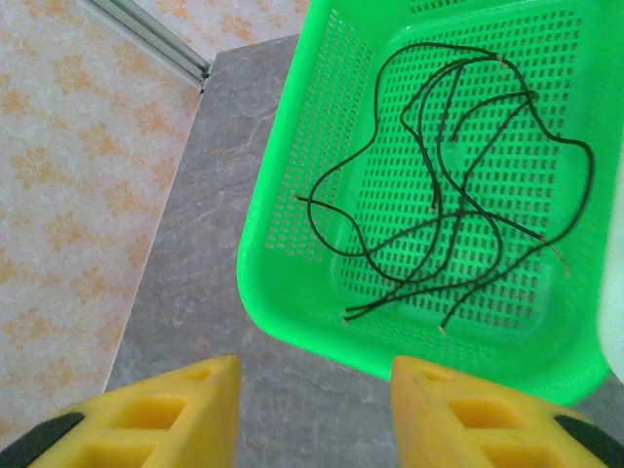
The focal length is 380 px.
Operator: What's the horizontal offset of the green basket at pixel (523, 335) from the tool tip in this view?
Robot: From here, 149 millimeters right.
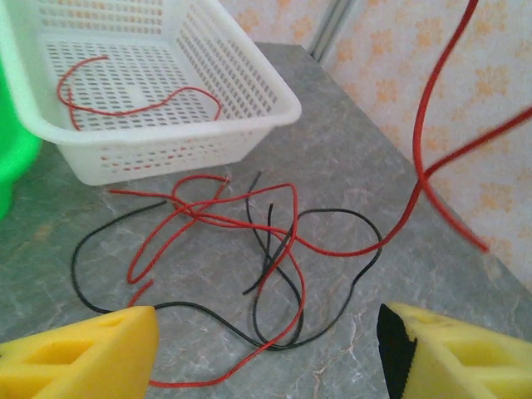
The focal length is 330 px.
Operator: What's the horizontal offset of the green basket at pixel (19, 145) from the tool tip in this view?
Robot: From here, 171 millimeters left.
